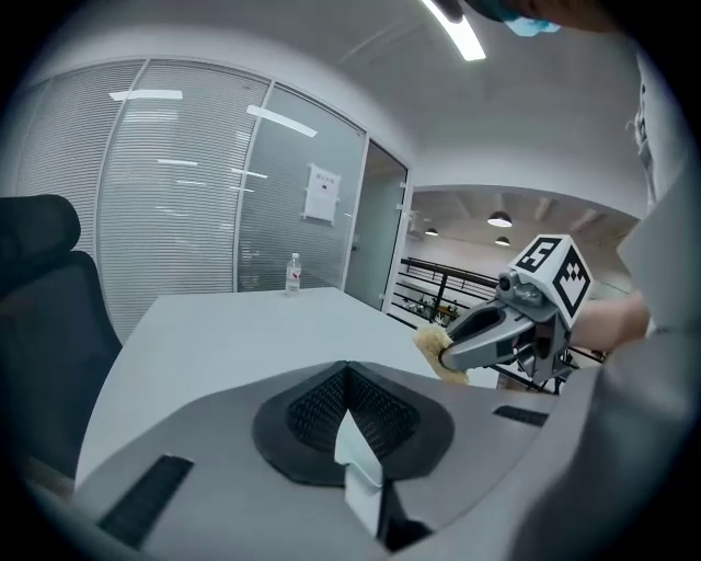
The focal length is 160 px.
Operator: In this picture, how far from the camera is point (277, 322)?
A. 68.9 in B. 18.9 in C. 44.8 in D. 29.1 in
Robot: B. 18.9 in
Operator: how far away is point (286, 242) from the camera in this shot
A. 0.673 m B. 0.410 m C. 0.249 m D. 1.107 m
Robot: D. 1.107 m
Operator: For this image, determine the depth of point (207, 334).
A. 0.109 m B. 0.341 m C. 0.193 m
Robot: B. 0.341 m
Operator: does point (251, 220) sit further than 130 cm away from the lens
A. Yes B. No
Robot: B. No
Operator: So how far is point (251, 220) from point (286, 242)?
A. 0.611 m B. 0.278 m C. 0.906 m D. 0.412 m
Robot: B. 0.278 m
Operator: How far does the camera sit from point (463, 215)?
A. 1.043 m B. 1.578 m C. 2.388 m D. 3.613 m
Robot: C. 2.388 m
